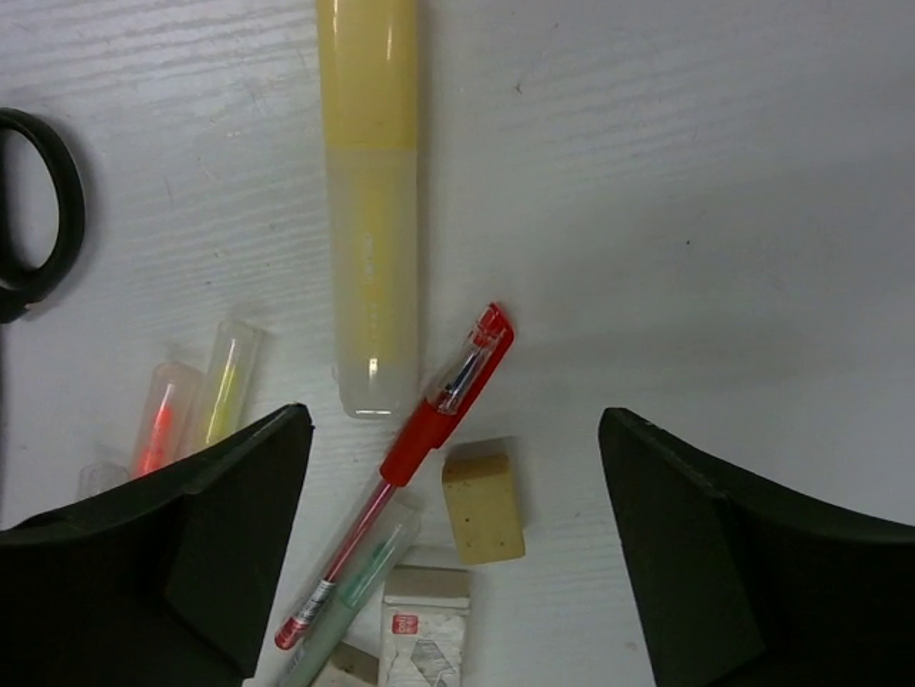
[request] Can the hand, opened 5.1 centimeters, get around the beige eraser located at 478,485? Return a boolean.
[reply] true
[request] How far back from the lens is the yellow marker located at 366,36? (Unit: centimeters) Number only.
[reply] 12.9
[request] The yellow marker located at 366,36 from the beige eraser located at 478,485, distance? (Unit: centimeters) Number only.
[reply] 12.6
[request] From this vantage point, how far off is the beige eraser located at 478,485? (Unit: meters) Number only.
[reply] 0.173
